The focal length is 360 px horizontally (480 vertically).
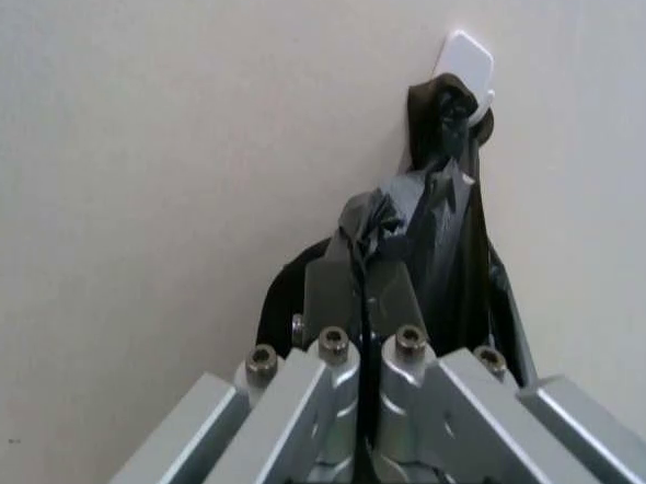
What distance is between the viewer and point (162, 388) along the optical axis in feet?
0.98

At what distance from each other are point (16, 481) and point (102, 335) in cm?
12.2

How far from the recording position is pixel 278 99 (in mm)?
252

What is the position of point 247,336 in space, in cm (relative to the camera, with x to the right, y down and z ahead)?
(-6.5, 6.2, 30.9)

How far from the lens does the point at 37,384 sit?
262 millimetres

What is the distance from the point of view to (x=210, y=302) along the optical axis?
0.29m

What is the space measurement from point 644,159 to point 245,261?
0.44 metres

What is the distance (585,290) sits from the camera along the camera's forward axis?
44.8 cm

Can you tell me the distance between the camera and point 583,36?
31.9cm

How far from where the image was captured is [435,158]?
25.6 centimetres

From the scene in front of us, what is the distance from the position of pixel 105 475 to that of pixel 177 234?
184 mm

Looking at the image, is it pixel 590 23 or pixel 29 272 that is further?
pixel 590 23

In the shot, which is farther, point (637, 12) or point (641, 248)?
point (641, 248)

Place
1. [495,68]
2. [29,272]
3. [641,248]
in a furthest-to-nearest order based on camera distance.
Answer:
[641,248], [495,68], [29,272]

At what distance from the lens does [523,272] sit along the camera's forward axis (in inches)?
15.70

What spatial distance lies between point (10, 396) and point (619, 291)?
26.06 inches

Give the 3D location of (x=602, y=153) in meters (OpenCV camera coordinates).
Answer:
(0.293, -0.069, 0.376)

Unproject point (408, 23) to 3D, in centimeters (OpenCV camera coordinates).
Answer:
(6.3, -12.1, 26.4)

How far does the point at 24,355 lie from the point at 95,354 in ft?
0.15

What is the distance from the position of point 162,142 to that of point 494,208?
30.0 centimetres

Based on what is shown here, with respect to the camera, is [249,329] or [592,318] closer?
[249,329]

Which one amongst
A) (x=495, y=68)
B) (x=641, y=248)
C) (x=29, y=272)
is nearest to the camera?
(x=29, y=272)

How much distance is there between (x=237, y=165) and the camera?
258 mm
